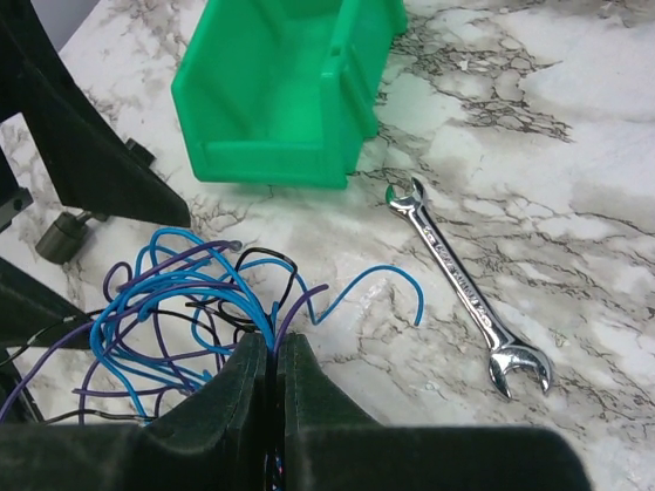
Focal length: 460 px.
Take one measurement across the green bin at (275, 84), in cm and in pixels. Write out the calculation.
Physical size ≈ 13.3 cm
Opposite edges: (172, 94), (375, 94)
Size in pixels = 375 - 172 = 203 px
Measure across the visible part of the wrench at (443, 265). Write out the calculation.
Physical size ≈ 13.4 cm
Opposite edges: (387, 188), (518, 368)
Size in pixels = sqrt((518 - 387)^2 + (368 - 188)^2) = 223 px
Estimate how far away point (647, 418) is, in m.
0.208
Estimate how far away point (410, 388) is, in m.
0.256
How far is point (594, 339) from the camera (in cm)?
22.7
